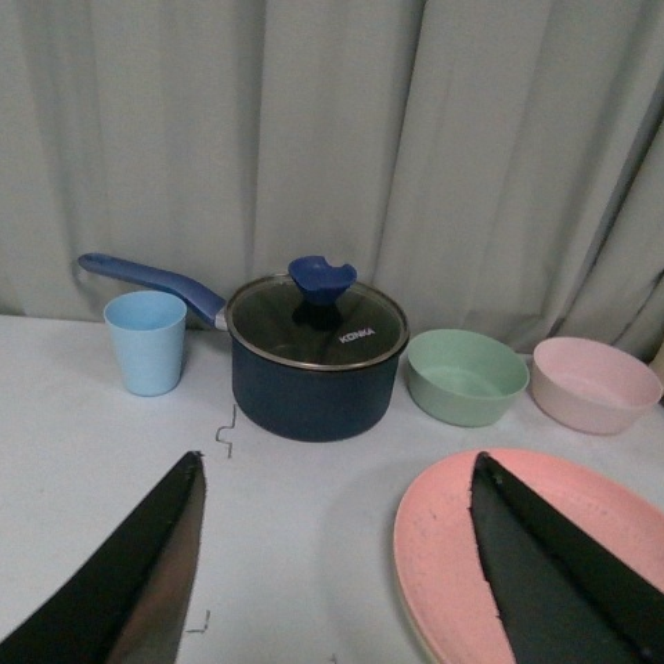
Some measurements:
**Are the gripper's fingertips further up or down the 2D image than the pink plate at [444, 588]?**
up

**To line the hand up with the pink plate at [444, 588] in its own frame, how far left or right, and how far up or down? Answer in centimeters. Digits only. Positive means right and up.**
[+10.5, -26.2]

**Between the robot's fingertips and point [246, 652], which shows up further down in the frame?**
point [246, 652]

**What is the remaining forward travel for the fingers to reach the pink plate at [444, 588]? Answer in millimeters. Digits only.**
160

